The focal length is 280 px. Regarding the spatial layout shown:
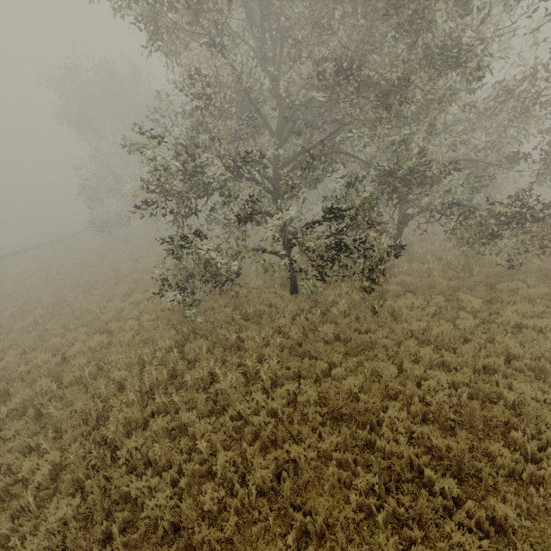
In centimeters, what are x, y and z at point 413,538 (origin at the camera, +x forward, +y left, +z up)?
(420, -211, -401)

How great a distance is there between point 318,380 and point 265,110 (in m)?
11.5

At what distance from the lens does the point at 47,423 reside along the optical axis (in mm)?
7586

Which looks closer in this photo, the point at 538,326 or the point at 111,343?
the point at 538,326

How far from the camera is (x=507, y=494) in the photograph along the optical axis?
14.8 feet

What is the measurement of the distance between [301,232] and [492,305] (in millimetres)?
7297

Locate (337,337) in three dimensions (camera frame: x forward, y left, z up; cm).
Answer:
(942, -213, -211)

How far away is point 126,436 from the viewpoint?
6.55 metres

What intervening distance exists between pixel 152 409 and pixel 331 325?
596 cm

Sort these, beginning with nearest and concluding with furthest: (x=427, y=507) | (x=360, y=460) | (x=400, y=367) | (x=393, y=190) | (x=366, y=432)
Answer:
(x=427, y=507), (x=360, y=460), (x=366, y=432), (x=400, y=367), (x=393, y=190)

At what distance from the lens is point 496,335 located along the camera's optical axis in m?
8.01

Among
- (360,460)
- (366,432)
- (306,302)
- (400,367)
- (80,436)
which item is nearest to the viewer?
(360,460)

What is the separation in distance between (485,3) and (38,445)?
14.5 metres

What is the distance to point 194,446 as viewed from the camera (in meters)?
6.33

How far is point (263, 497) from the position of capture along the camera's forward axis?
514cm

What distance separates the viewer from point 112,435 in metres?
6.25

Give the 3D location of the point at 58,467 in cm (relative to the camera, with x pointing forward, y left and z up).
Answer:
(609, 479, -424)

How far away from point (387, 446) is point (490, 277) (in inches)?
339

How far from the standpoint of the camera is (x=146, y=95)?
92.1 feet

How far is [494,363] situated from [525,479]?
279 cm

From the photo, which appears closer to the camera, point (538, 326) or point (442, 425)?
point (442, 425)

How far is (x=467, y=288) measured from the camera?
34.6 feet

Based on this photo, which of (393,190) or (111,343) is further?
(111,343)
